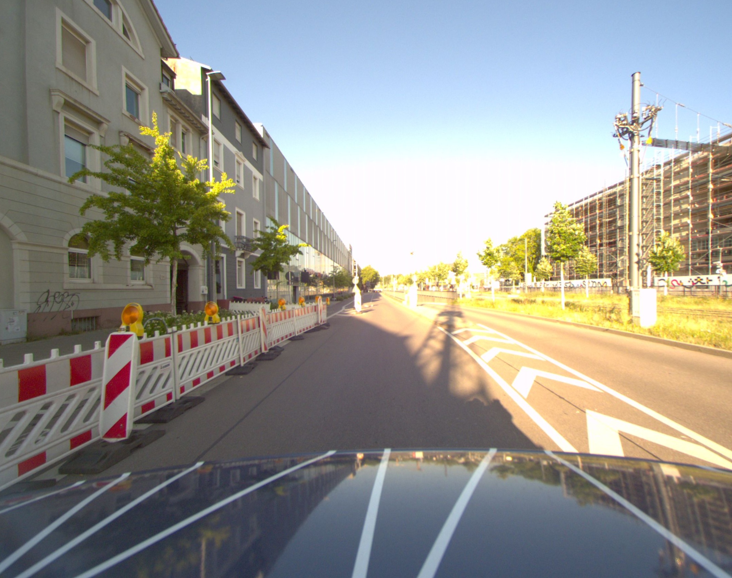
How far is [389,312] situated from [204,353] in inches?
728

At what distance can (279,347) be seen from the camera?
29.8ft

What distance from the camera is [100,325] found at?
12.4 meters

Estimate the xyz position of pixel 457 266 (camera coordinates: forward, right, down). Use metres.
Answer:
(36.05, 10.87, -2.68)

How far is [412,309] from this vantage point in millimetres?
24358

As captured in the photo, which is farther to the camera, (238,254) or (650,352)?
(238,254)

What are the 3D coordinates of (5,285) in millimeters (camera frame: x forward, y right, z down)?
(9643, -10142, -101)

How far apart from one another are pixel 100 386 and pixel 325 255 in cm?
6383

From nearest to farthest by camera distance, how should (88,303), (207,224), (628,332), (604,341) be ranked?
(604,341), (628,332), (207,224), (88,303)

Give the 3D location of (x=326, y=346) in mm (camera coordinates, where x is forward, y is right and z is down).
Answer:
(9612, -1170, 1768)

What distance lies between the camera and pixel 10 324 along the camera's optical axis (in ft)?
30.8

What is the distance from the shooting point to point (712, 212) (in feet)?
129

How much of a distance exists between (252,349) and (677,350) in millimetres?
9652

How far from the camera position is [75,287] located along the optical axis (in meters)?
11.5

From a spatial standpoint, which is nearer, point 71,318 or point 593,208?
point 71,318

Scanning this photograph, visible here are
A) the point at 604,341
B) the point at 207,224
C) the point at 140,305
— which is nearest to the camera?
the point at 604,341

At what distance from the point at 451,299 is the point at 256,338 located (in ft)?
102

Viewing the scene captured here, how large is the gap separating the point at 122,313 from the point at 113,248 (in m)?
3.95

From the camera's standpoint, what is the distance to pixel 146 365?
398cm

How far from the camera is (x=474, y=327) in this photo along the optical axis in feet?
41.0

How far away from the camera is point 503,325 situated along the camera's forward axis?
1270 centimetres

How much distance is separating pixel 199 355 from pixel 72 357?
592 centimetres

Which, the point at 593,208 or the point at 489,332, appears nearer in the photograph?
the point at 489,332
